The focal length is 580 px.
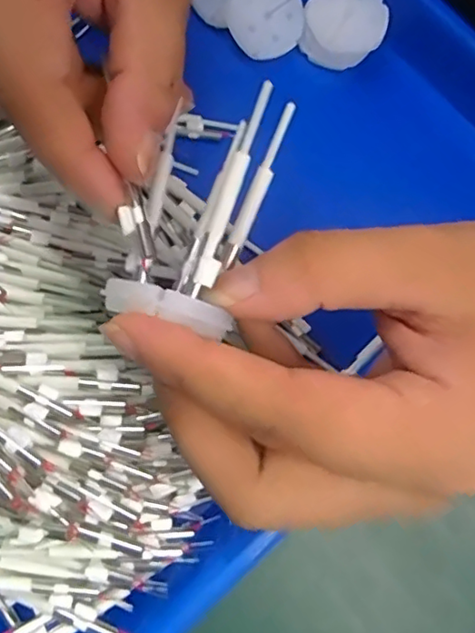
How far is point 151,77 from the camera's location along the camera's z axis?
15.5 centimetres

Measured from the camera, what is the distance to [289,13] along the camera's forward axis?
27.2 centimetres

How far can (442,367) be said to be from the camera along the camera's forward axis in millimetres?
161

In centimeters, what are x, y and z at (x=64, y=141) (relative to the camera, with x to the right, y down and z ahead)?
(-4.8, -4.9, 15.0)

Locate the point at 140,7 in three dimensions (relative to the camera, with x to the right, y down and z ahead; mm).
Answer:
(-29, -91, 157)

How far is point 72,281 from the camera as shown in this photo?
0.23m

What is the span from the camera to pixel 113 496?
206mm

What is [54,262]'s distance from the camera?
0.769 feet

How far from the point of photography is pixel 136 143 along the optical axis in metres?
0.15

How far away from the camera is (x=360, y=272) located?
0.16m

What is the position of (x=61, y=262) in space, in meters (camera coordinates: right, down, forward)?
(-0.075, -0.024, 0.235)

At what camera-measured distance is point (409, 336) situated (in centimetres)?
17.0
